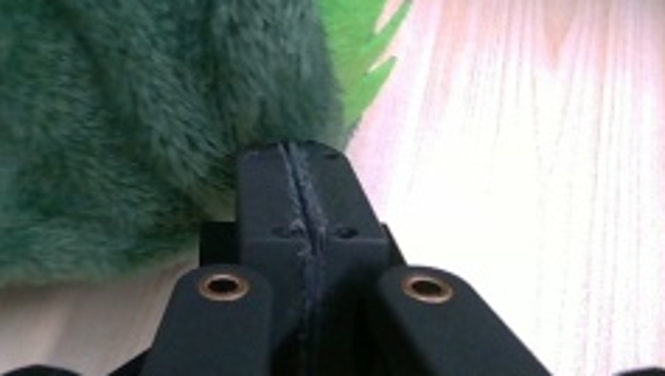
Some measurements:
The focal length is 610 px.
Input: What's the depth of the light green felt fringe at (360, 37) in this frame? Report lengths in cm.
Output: ~11.4 cm
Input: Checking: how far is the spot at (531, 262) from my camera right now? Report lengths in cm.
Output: ~17.2 cm
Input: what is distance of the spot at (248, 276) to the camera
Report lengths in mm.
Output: ~72 mm
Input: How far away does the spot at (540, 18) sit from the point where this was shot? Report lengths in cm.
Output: ~21.8 cm
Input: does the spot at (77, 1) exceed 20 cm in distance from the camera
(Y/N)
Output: N
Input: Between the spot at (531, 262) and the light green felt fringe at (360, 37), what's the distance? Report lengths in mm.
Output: ~88 mm
